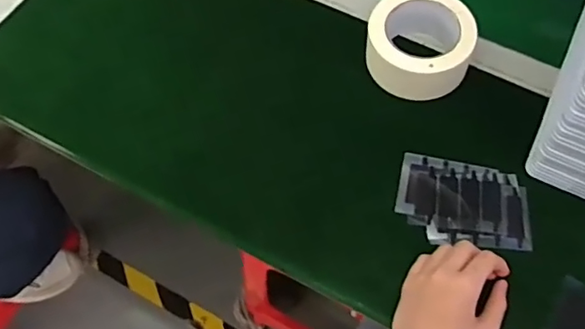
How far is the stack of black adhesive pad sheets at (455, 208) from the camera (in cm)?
53.4
